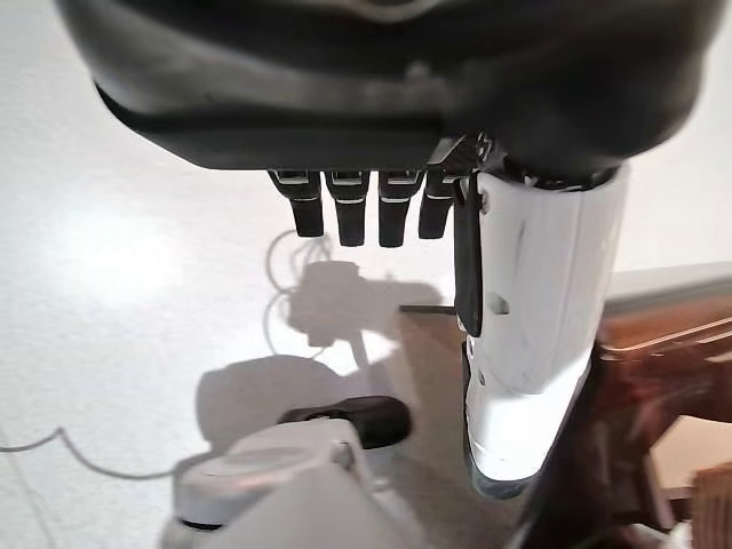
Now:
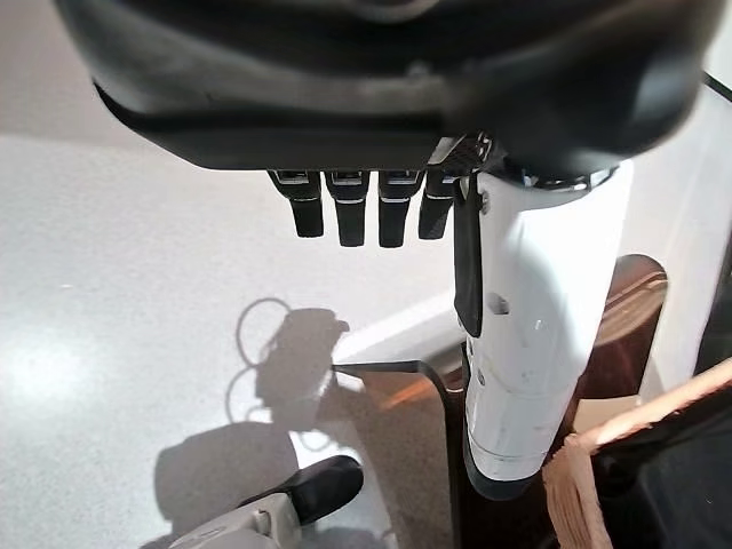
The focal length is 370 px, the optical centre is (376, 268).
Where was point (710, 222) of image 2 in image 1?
out of view
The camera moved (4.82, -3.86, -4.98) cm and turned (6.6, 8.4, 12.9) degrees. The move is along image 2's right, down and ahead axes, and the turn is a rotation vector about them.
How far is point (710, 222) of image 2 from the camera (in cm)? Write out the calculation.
Same point in image 1: out of view, so can't triangulate
Estimated depth ≈ 97.5 cm
